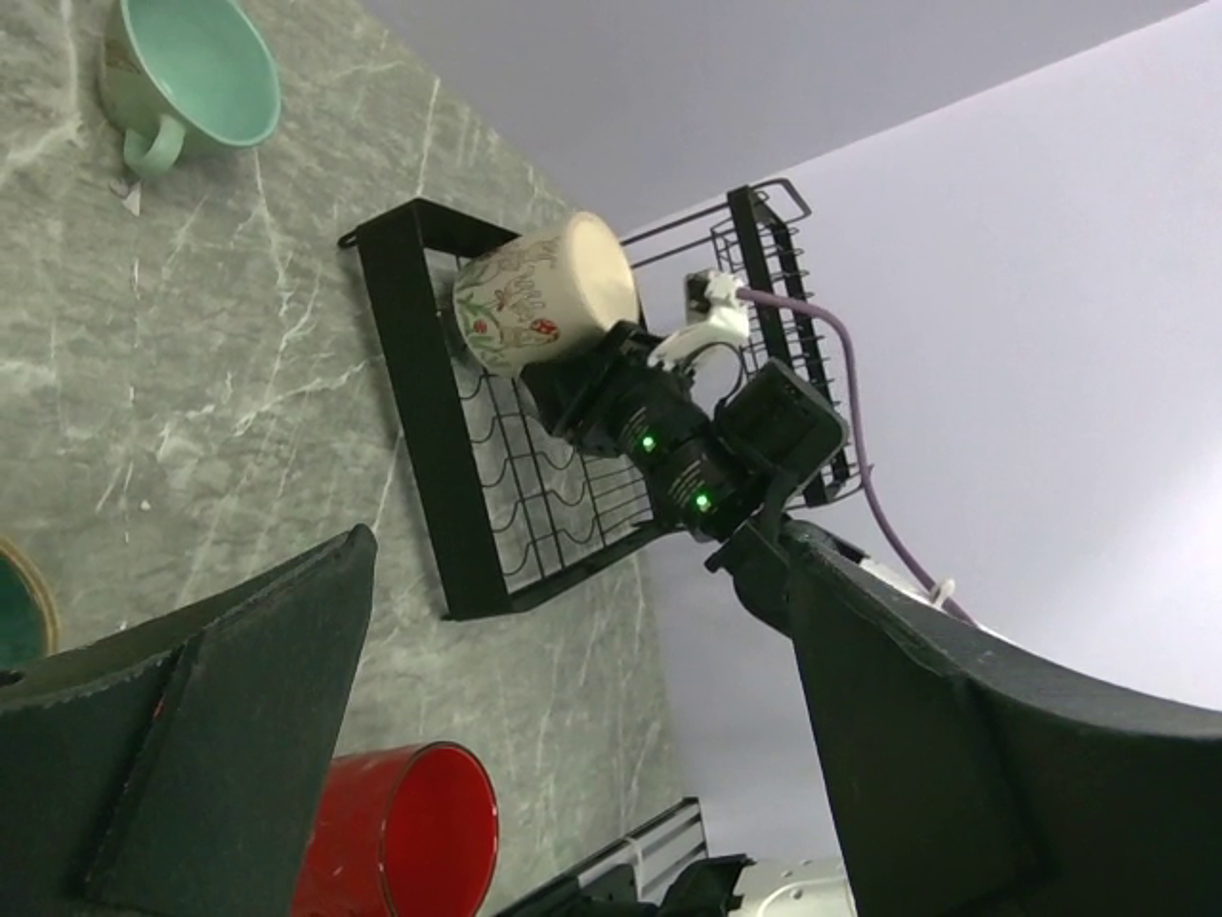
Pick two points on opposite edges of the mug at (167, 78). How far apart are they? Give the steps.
Real span: about 9.0 cm
Opposite edges: (101, 99), (265, 49)
Apparent span = sqrt((265 - 101)^2 + (99 - 49)^2) = 171 px
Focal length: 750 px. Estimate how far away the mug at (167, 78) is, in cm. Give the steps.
Distance from the camera = focal length * real span / apparent span = 750 * 9.0 / 171 = 39.5 cm
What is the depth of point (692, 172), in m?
0.90
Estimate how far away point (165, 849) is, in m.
0.08
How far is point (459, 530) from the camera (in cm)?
49.0
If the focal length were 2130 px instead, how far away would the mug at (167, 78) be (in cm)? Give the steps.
Distance from the camera = focal length * real span / apparent span = 2130 * 9.0 / 171 = 112.1 cm
